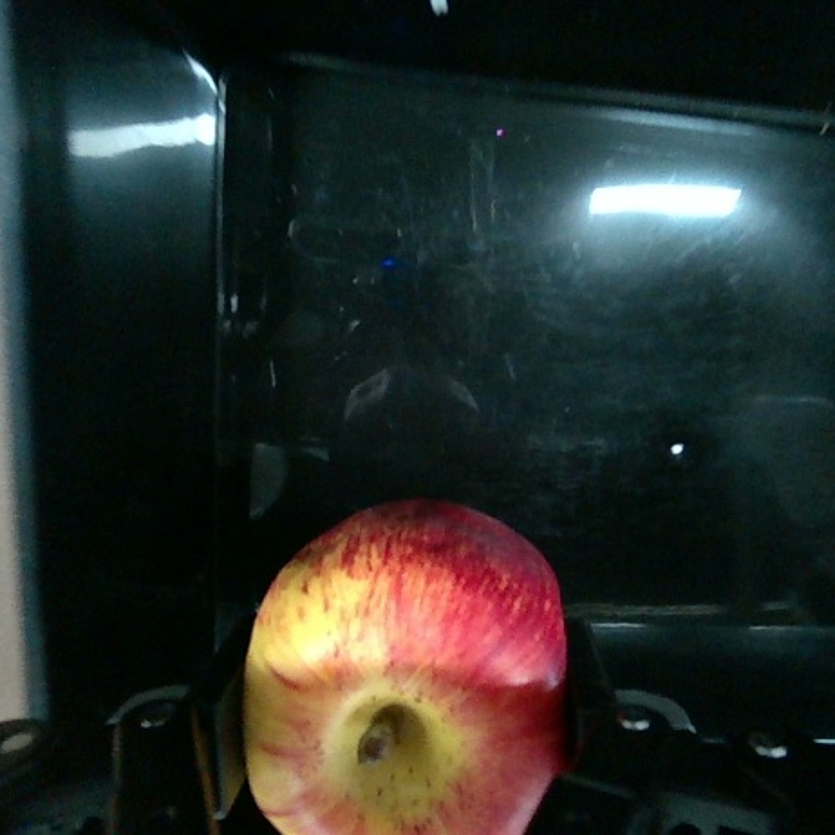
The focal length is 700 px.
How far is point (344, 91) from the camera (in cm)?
20.3
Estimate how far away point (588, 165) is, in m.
0.212
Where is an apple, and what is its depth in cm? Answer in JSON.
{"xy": [405, 673], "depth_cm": 12.8}
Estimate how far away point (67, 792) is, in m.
0.103
